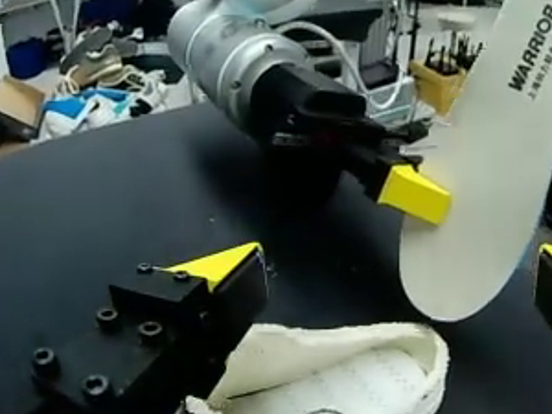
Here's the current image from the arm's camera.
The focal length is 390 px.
A straight line from the surface at x=304, y=335 to the surface at x=262, y=212 would be 22.6cm long.
In this image, the depth of the surface at x=227, y=287 is roughly 9.8cm.
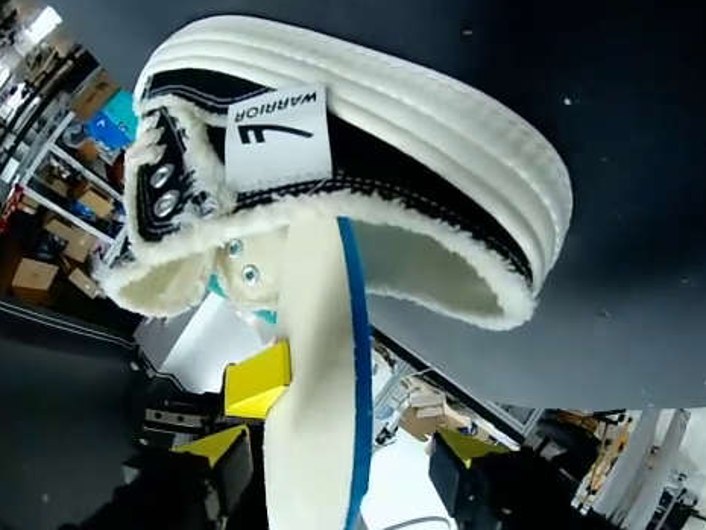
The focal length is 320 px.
A straight line from the surface at x=510, y=140 to the surface at x=541, y=388 would be 29.1cm long.
In this image, the depth of the surface at x=541, y=388 is roughly 27.1cm.
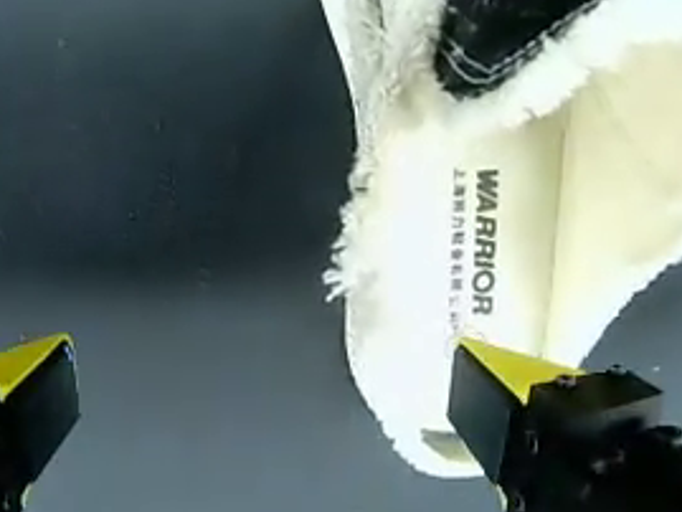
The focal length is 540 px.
A straight line from the surface at x=533, y=462 to the surface at x=49, y=39 would be 20.4cm long.
In this image, the depth of the surface at x=49, y=39 is roughly 17.0cm.
